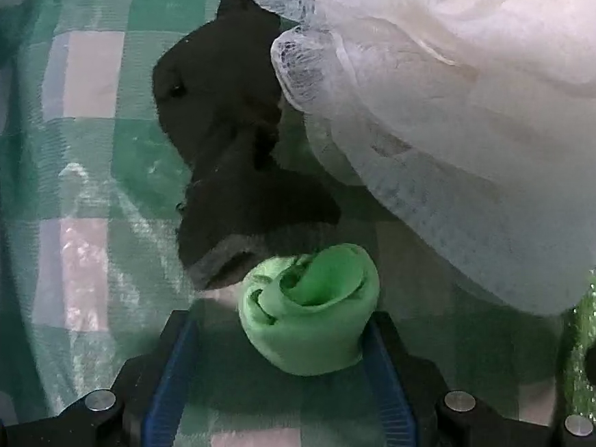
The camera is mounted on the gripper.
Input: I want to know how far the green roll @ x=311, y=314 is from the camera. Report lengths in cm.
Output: 10.6 cm, roughly.
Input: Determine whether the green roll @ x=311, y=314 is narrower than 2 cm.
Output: No
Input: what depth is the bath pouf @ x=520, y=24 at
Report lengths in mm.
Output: 54 mm.
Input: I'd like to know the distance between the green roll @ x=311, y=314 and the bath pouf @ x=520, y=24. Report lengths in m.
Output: approx 0.083 m
